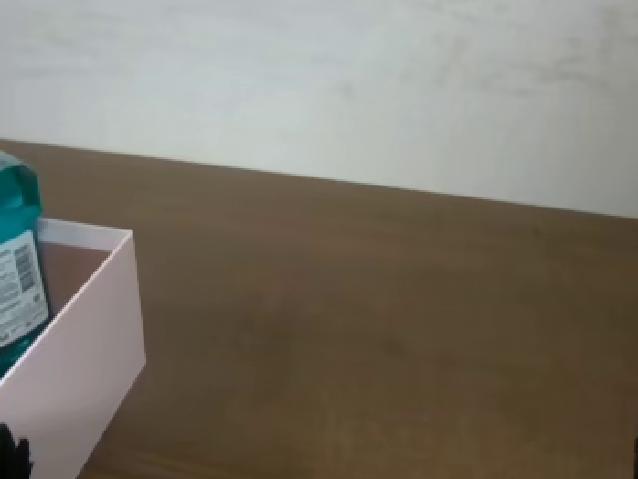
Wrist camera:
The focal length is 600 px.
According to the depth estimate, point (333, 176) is 63 centimeters from the camera.
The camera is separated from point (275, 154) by 63 centimeters.
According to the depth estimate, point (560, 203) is 61 centimeters from the camera.
